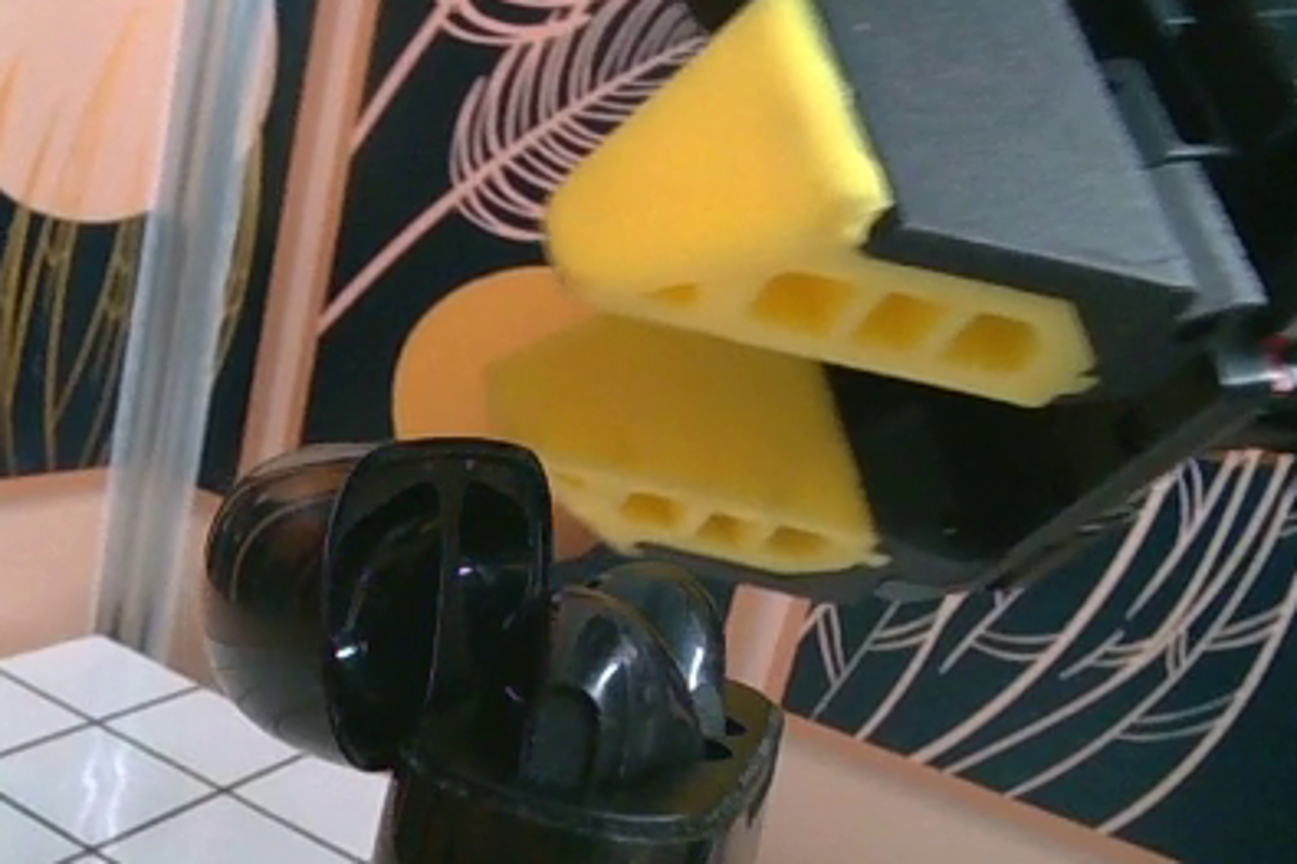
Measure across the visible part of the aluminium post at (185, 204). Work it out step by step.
Real size ≈ 5.6 cm
Edge pixels: (156, 200), (240, 214)
Size in pixels = √((240 − 156)² + (214 − 200)²) = 85 px
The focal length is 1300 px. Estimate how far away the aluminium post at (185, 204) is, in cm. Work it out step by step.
Distance = focal length × real size / size in pixels = 1300 × 5.6 / 85 = 85.6 cm
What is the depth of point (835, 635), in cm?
71.2
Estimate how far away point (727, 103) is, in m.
0.145
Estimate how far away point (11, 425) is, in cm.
79.5
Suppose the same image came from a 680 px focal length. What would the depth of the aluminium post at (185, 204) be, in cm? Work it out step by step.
Distance = focal length × real size / size in pixels = 680 × 5.6 / 85 = 44.8 cm
